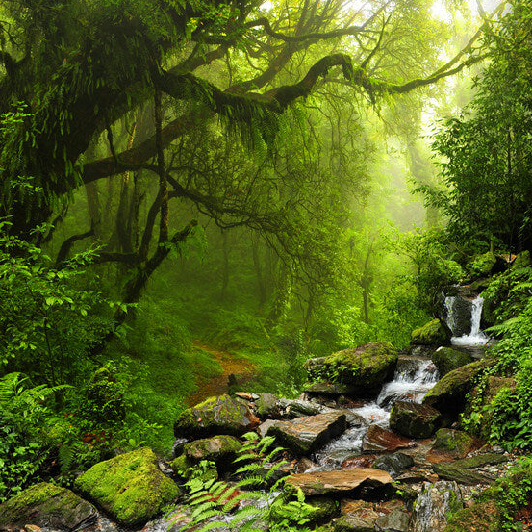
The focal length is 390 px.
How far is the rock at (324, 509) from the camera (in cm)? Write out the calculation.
Edge pixels: (305, 502), (339, 502)
Actual span ~ 37.7 cm
Span in the image = 339 - 305 = 34 px
Depth = focal length * actual span / span in the image = 390 * 37.7 / 34 = 432.4 cm
